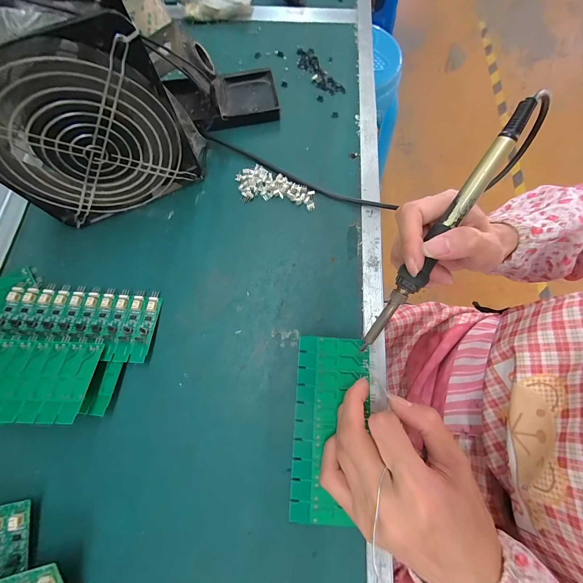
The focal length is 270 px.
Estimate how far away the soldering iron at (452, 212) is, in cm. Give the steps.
Opposite edges: (548, 91), (361, 347)
Real span across the line of sight ≈ 22.9 cm
Span in the image = √((548 − 361)² + (347 − 91)²) = 317 px
Depth = focal length × real span / span in the image = 270 × 22.9 / 317 = 19.5 cm
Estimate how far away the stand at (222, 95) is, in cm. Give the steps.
Opposite edges: (163, 83), (274, 83)
Real span across the line of sight ≈ 12.5 cm
Span in the image = 274 − 163 = 111 px
Depth = focal length × real span / span in the image = 270 × 12.5 / 111 = 30.4 cm
